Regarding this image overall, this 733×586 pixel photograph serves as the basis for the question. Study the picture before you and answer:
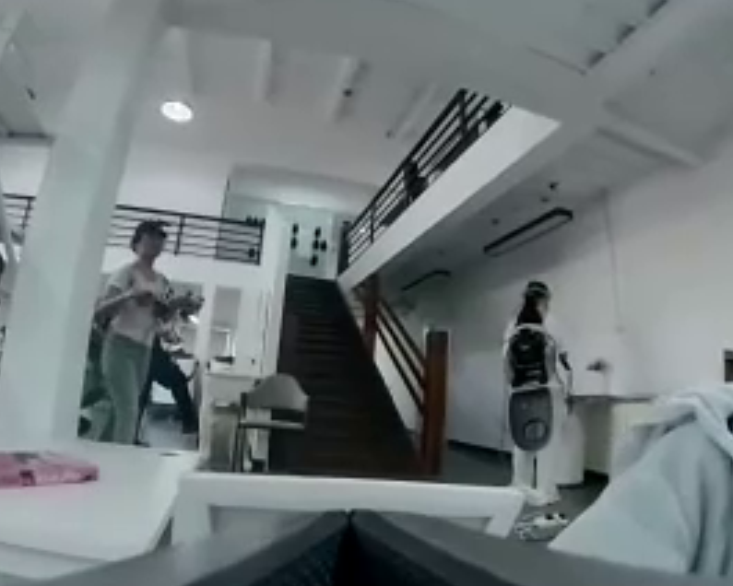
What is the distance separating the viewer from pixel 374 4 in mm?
1878

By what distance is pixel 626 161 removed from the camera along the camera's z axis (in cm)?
311.0

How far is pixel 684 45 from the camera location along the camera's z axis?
5.710 ft

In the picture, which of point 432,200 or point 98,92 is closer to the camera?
point 98,92

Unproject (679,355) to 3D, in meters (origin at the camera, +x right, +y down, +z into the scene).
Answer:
(2.401, 0.456, 2.772)

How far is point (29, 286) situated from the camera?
45.12 inches

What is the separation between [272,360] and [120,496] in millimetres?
2634

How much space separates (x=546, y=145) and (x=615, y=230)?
140.3 cm

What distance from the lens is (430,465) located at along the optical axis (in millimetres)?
3503

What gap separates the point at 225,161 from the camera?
6.651m

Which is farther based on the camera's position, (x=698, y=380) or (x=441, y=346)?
(x=441, y=346)

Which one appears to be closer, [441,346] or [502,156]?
[502,156]

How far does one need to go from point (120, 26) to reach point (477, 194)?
9.114ft

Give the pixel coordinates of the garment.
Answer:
(703,490)

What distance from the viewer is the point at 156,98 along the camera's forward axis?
640.5cm

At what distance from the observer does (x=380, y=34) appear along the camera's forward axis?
1876 mm

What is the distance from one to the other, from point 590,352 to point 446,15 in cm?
307.9

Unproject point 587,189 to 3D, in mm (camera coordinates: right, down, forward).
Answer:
(2081, -988, 3643)
